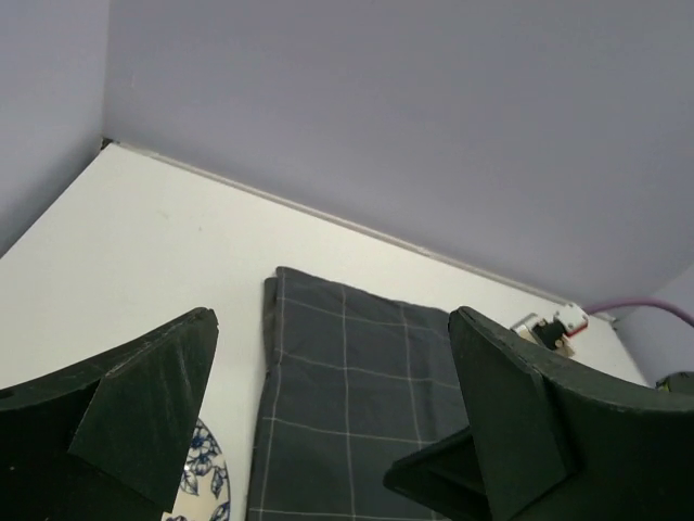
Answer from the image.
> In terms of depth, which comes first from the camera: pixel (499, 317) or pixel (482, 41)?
pixel (482, 41)
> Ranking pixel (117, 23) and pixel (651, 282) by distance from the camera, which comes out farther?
pixel (651, 282)
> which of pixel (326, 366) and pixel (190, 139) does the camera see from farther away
pixel (190, 139)
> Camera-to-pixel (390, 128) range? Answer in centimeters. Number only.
71.0
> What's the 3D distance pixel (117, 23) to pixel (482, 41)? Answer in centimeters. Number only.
53.1
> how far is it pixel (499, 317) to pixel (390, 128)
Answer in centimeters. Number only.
40.1
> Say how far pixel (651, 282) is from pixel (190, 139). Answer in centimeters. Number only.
100.8
